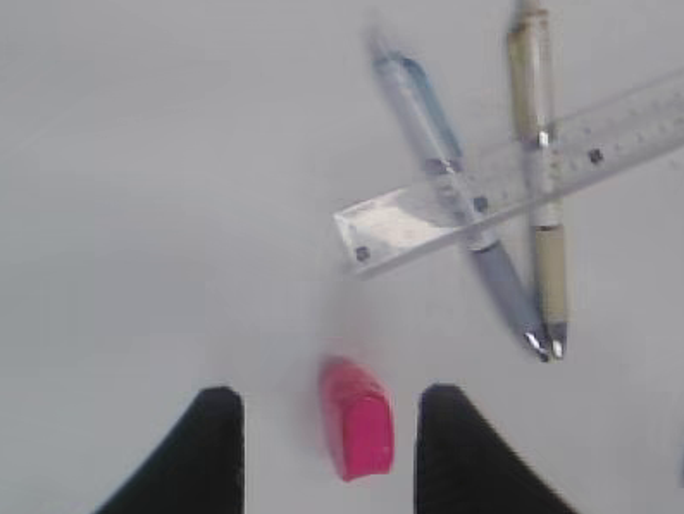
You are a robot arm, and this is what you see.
Range to the surface at (x=400, y=228)? In centimetres, please. Tell me briefly.
Answer:
32.5 centimeters from the camera.
What is the distance between the surface at (x=233, y=42) and the surface at (x=400, y=228), measured point to point? In centimetres, please. Tell me briefly.
Answer:
Close to 9.3 centimeters.
please estimate depth for the surface at (x=607, y=342)
In centimetres, please. Answer in a sentence.
Answer:
The depth is 35.5 centimeters.
So how far away from us is the surface at (x=262, y=280) in this picture? In centimetres, please. Answer in a sentence.
Answer:
The depth is 31.7 centimeters.
